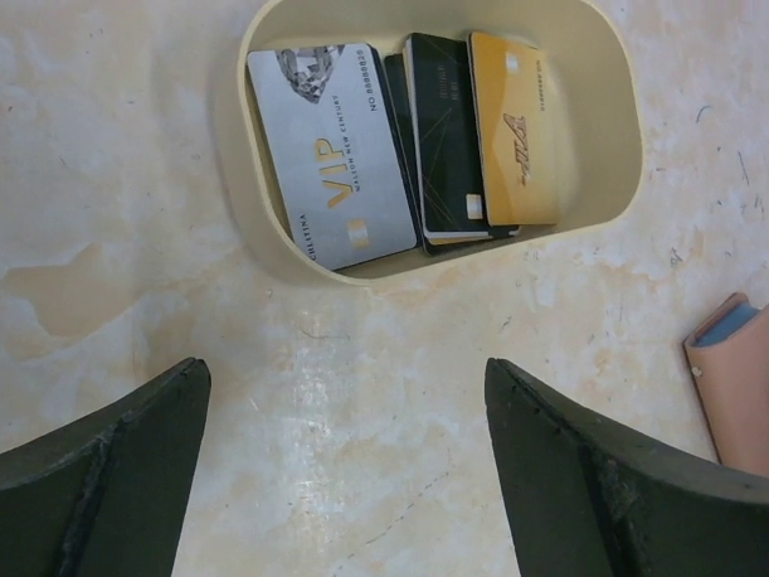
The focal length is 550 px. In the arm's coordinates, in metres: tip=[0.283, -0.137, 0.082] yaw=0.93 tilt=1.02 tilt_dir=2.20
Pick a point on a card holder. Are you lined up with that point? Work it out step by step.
Card holder: pixel (745, 374)
Going straight down, the gripper lands at: (266, 366)
Error right in the image ~ 0.287 m
Error up in the image ~ -0.009 m
Image right, in the arm's axes = (cos(yaw), sin(yaw)) = (cos(0.93), sin(0.93)) = (0.598, 0.802)
Image up, in the arm's axes = (-sin(yaw), cos(yaw)) = (-0.802, 0.598)
Move = error right * image right + error up * image up = 0.287 * (0.598, 0.802) + (-0.009) * (-0.802, 0.598) = (0.179, 0.225) m
Goal = tip + move = (0.283, -0.137) + (0.179, 0.225) = (0.462, 0.088) m
Length of the move = sqrt(0.179**2 + 0.225**2) = 0.288 m
Lined up (within 0.02 m)? 0.288 >= 0.02, so no
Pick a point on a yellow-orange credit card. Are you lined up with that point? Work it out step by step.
Yellow-orange credit card: pixel (507, 62)
Going straight down, the gripper lands at: (266, 366)
Error right in the image ~ 0.107 m
Error up in the image ~ 0.138 m
Image right, in the arm's axes = (cos(yaw), sin(yaw)) = (cos(0.93), sin(0.93)) = (0.598, 0.802)
Image up, in the arm's axes = (-sin(yaw), cos(yaw)) = (-0.802, 0.598)
Move = error right * image right + error up * image up = 0.107 * (0.598, 0.802) + 0.138 * (-0.802, 0.598) = (-0.047, 0.168) m
Goal = tip + move = (0.283, -0.137) + (-0.047, 0.168) = (0.236, 0.031) m
Length of the move = sqrt((-0.047)**2 + 0.168**2) = 0.174 m
Lined up (within 0.02 m)? 0.174 >= 0.02, so no
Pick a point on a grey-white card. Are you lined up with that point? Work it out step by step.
Grey-white card: pixel (319, 85)
Going straight down, the gripper lands at: (266, 366)
Error right in the image ~ 0.014 m
Error up in the image ~ 0.109 m
Image right, in the arm's axes = (cos(yaw), sin(yaw)) = (cos(0.93), sin(0.93)) = (0.598, 0.802)
Image up, in the arm's axes = (-sin(yaw), cos(yaw)) = (-0.802, 0.598)
Move = error right * image right + error up * image up = 0.014 * (0.598, 0.802) + 0.109 * (-0.802, 0.598) = (-0.079, 0.076) m
Goal = tip + move = (0.283, -0.137) + (-0.079, 0.076) = (0.204, -0.061) m
Length of the move = sqrt((-0.079)**2 + 0.076**2) = 0.110 m
Lined up (within 0.02 m)? 0.110 >= 0.02, so no
